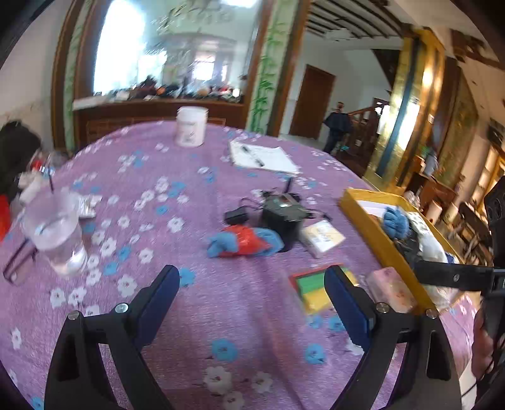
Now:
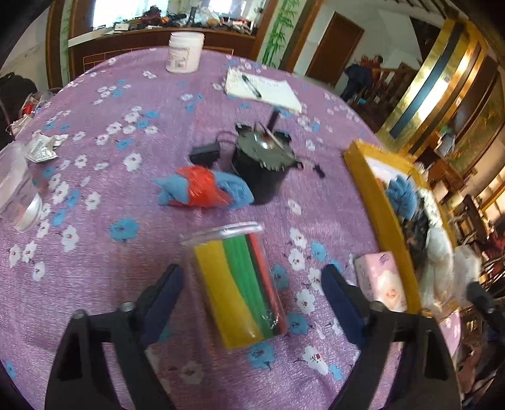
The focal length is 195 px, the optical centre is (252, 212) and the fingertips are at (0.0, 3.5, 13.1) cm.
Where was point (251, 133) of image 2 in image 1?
[272, 197]
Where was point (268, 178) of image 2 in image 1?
[293, 228]
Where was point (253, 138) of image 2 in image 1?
[273, 201]
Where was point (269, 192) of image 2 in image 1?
[292, 239]
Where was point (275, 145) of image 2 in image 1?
[290, 203]
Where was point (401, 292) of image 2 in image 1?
[408, 292]
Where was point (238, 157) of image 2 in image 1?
[266, 215]
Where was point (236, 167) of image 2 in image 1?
[266, 223]
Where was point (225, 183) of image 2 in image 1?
[262, 234]
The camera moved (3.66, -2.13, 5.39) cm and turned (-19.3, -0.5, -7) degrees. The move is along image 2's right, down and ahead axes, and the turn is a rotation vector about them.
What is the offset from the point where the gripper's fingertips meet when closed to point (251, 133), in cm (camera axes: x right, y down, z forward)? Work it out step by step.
Match in image 1: (272, 197)
Lens distortion: small
Corrected for the turn = (272, 197) rotated by (19.3, 0.5, 7) degrees = (282, 130)
Shift in x = 282 - 251 = 31 px
Pixels from centre = 282 - 252 = 30 px
Depth = (focal length * move right - pixels from centre * move ahead) / shift = (195 * 3.66 - 30 * 5.39) / 31 = (713.7 - 161.7) / 31 = 552 / 31 = 17.8 cm
Right of the camera ≈ -0.1 cm
Down from the camera ≈ -7.7 cm
Offset = (right, down, depth) - fingertips = (-0.1, -7.7, 17.8) - (0.0, 3.5, 13.1) = (-0.1, -11.2, 4.7) cm
Would the fingertips close on that exact spot? no
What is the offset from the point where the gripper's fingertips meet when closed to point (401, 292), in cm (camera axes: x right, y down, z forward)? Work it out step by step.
Match in image 1: (408, 292)
Lens distortion: too large to triangulate
Estimated depth ≈ 15.3 cm
Right of the camera ≈ 16.3 cm
Down from the camera ≈ 8.8 cm
Offset = (right, down, depth) - fingertips = (16.3, 8.8, 15.3) - (0.0, 3.5, 13.1) = (16.3, 5.3, 2.2) cm
Would the fingertips close on that exact spot? no
